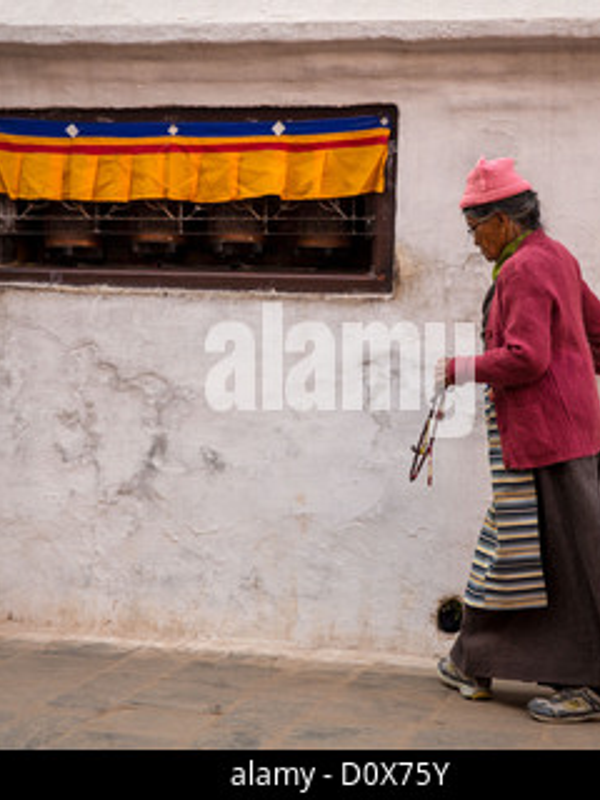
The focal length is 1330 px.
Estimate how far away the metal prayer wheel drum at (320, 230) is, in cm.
548.8
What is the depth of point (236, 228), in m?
5.594
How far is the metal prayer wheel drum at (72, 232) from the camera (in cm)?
577.0
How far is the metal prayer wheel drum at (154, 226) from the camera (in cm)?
567.2
